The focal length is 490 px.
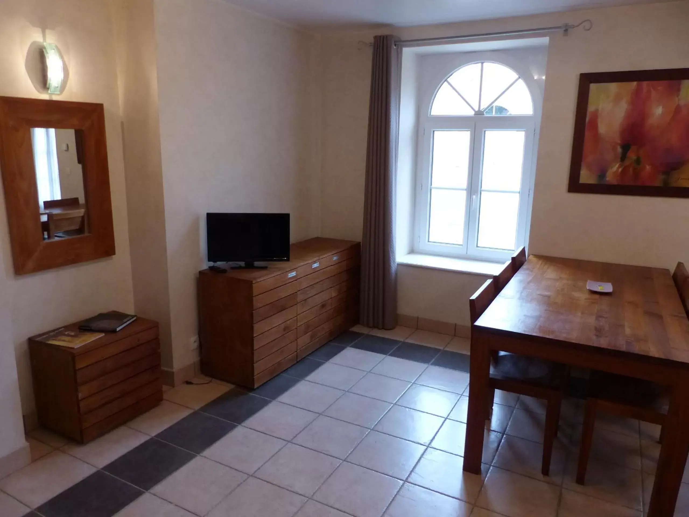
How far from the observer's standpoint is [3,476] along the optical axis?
2.29 metres

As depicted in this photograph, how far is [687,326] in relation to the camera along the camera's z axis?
7.38 feet

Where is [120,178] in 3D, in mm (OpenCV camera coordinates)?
(-1367, -489, 3012)

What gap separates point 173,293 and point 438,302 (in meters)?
2.16

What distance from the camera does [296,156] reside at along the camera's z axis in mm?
4137

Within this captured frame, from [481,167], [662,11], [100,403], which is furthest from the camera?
[481,167]

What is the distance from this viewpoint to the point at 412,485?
2.30m

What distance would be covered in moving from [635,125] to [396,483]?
107 inches

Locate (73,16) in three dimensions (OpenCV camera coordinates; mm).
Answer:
(-1455, -1298, 2643)

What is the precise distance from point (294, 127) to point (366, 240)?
1108 millimetres

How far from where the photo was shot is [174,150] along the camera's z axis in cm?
298

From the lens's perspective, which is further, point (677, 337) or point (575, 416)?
point (575, 416)

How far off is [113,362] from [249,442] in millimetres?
843

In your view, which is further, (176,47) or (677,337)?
(176,47)

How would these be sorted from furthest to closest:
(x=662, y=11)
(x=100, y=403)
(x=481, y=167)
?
(x=481, y=167) → (x=662, y=11) → (x=100, y=403)

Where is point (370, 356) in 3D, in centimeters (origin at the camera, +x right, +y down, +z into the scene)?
(20, 74, 371)

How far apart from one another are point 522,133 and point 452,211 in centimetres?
85

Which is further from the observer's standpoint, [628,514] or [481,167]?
[481,167]

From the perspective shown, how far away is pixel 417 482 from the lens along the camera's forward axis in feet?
7.61

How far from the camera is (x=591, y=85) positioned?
331 centimetres

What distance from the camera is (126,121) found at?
117 inches

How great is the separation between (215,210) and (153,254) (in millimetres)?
521

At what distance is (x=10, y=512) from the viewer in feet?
6.84
